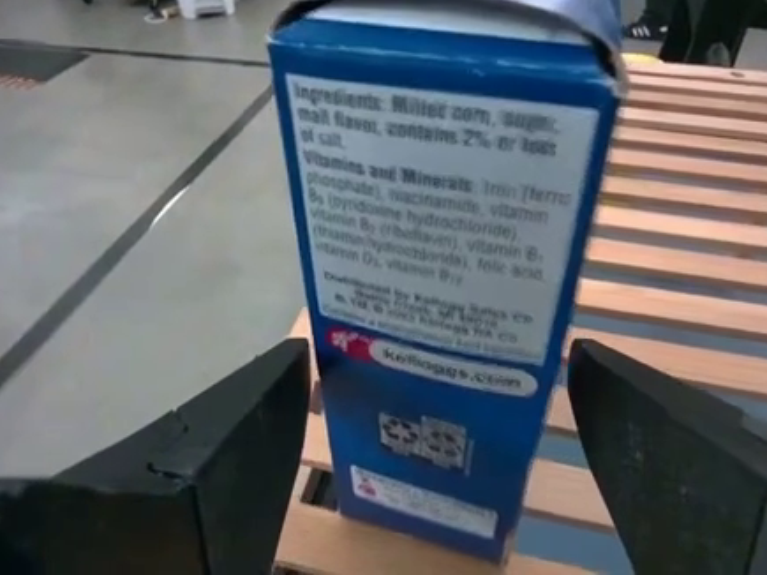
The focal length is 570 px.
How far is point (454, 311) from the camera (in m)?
0.089
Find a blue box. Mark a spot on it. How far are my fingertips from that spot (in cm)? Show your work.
Where the fingertips would meet: pixel (442, 363), depth: about 11.0 cm
Blue box: pixel (448, 69), depth: about 6.7 cm
Forward = object depth - fingertip depth = 6.7 - 11.0 = -4.3 cm
Right of the fingertips: about -0.3 cm
Down from the fingertips: about -4.2 cm
Straight-line distance = sqrt(forward^2 + right^2 + down^2) = sqrt((-4.3)^2 + (-0.3)^2 + (-4.2)^2) = 6.0 cm
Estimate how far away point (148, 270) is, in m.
1.797
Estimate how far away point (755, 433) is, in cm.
6.8
